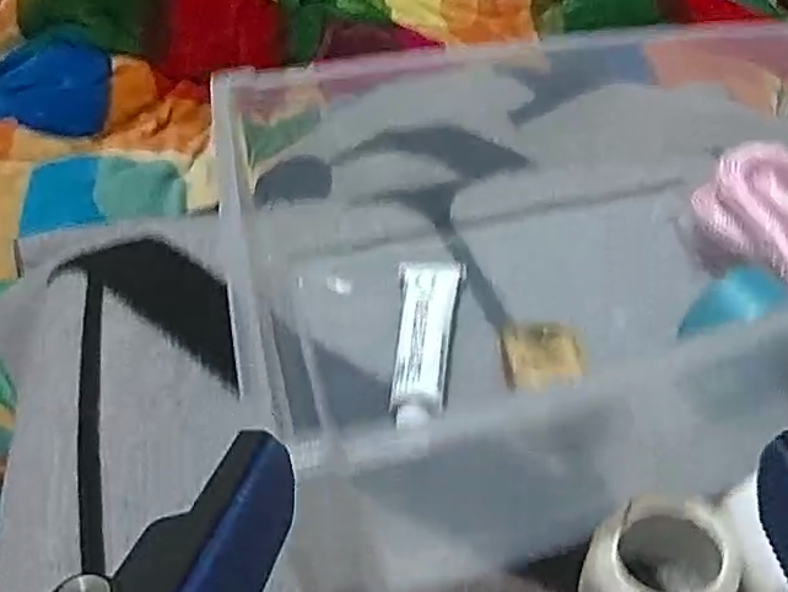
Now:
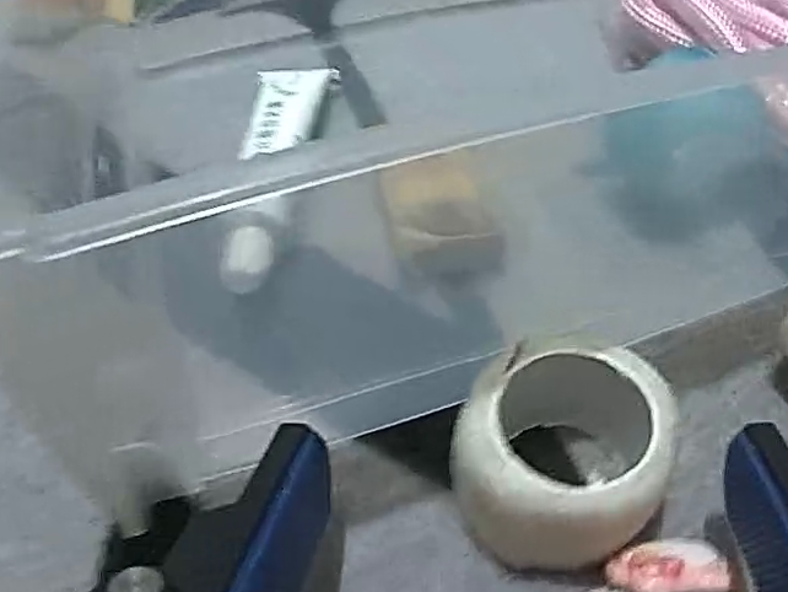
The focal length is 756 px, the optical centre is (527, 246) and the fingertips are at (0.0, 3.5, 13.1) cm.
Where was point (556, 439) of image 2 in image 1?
[652, 567]
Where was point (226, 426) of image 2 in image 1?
[404, 563]
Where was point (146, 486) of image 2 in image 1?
out of view
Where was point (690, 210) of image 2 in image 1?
[752, 394]
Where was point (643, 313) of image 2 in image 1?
[713, 467]
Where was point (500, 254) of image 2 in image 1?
[606, 431]
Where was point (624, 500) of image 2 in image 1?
out of view
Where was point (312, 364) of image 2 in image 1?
[469, 515]
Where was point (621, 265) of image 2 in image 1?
[697, 434]
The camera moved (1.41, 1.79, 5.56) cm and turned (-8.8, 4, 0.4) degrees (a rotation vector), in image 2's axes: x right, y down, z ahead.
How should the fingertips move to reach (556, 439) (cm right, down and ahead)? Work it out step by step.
Same point in image 1: (652, 567)
Lens distortion: too large to triangulate
Estimated depth ≈ 14.6 cm
Right of the camera = (x - centre x) × depth / focal length = (556 - 527) × 14.6 / 756 = 0.6 cm
Down from the camera = (y - centre y) × depth / focal length = (439 - 246) × 14.6 / 756 = 3.7 cm
From the fingertips = (right, down, depth) - fingertips = (0.6, 3.7, 14.6) - (0.0, 3.5, 13.1) = (0.6, 0.2, 1.5) cm
If I closed now, would that point be between the fingertips? maybe
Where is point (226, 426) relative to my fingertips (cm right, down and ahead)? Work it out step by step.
Same point in image 1: (404, 563)
Lens distortion: too large to triangulate
Estimated depth ≈ 11.7 cm
Right of the camera ≈ -5.1 cm
Down from the camera ≈ 3.0 cm
From the fingertips = (right, down, depth) - fingertips = (-5.1, 3.0, 11.7) - (0.0, 3.5, 13.1) = (-5.1, -0.5, -1.4) cm
If I closed now, would that point be between the fingertips? no
